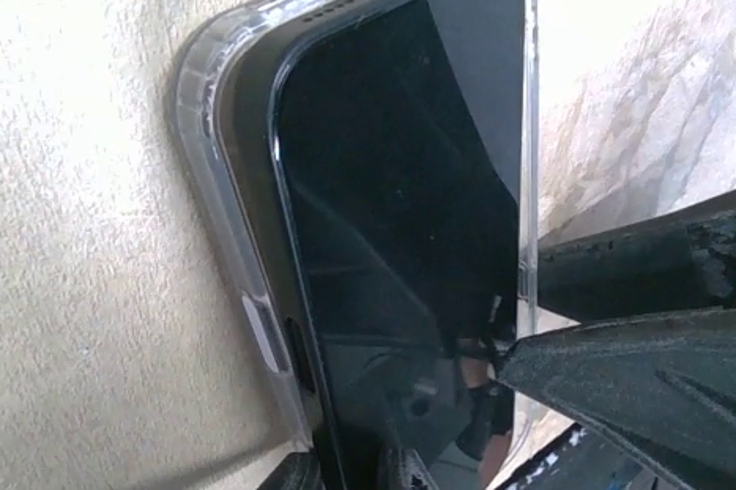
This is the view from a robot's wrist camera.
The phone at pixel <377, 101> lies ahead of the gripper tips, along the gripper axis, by 2 cm.
